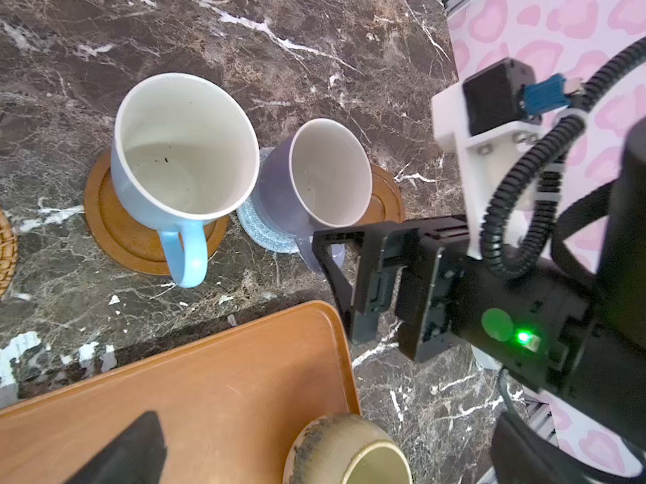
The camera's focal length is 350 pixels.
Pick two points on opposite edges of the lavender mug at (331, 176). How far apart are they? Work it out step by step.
Real size ≈ 10.2 cm
Edge pixels: (279, 229), (361, 147)
Size in pixels = √((361 − 279)² + (229 − 147)²) = 116 px
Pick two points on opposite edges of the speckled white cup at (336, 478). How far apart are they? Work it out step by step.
Real size ≈ 10.7 cm
Edge pixels: (283, 478), (411, 478)
Size in pixels = 411 − 283 = 128 px
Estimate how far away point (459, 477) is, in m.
0.462
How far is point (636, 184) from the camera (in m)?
0.101
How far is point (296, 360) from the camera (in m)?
0.342
